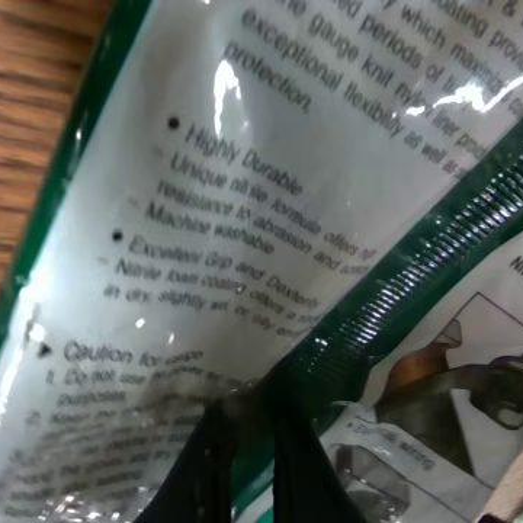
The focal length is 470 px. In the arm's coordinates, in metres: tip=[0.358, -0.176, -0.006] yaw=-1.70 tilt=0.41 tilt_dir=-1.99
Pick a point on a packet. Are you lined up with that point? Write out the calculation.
Packet: pixel (285, 122)
Where the gripper would land: (231, 399)
Gap right in the image ≈ 0.011 m
Gap up in the image ≈ 0.058 m
Image right, in the arm's axes = (cos(yaw), sin(yaw)) = (cos(-1.70), sin(-1.70)) = (-0.129, -0.992)
Image up, in the arm's axes = (-sin(yaw), cos(yaw)) = (0.992, -0.129)
Move = gap right × image right + gap up × image up = 0.011 × (-0.129, -0.992) + 0.058 × (0.992, -0.129) = (0.056, -0.018) m
Goal = tip + move = (0.358, -0.176) + (0.056, -0.018) = (0.414, -0.194) m
Distance to move = √(0.056² + (-0.018)²) = 0.059 m
Lined up (within 0.02 m)? 0.059 ≥ 0.02, so no
